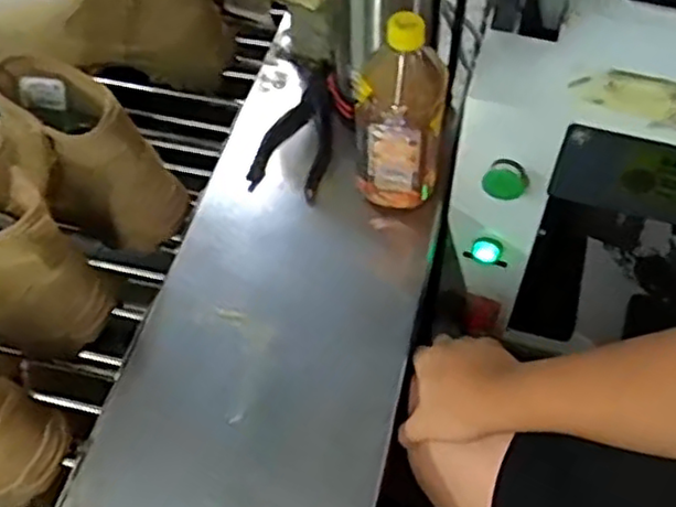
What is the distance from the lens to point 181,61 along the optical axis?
2.903 feet

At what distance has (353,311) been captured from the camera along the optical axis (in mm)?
713

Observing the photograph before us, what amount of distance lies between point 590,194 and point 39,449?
1.707 feet

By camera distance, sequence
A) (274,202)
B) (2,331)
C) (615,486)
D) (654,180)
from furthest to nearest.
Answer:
(274,202) > (2,331) > (654,180) > (615,486)

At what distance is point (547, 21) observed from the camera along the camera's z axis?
0.770 metres

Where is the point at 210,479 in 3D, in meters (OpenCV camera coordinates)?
(-0.106, 0.188, 0.638)

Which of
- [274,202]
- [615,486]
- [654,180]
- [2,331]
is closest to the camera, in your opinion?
[615,486]

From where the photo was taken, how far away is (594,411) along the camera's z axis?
53.6cm

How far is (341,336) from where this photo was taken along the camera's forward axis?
27.51 inches

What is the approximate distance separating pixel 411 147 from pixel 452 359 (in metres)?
0.192

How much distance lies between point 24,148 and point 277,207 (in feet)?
0.795

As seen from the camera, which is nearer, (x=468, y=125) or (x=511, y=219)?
(x=468, y=125)

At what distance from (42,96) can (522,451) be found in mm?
532

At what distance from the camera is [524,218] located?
752mm

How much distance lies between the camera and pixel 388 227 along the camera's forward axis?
76.1 centimetres

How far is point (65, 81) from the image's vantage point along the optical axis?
69.2 centimetres

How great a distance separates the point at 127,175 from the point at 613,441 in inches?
18.65

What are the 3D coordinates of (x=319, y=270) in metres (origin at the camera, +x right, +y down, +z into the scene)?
(-0.018, 0.017, 0.743)

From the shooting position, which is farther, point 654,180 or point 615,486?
point 654,180

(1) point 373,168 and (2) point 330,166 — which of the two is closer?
(1) point 373,168

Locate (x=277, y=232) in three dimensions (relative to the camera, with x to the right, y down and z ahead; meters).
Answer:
(-0.061, -0.022, 0.765)

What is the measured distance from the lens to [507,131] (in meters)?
0.662

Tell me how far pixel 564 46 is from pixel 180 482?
1.704 ft
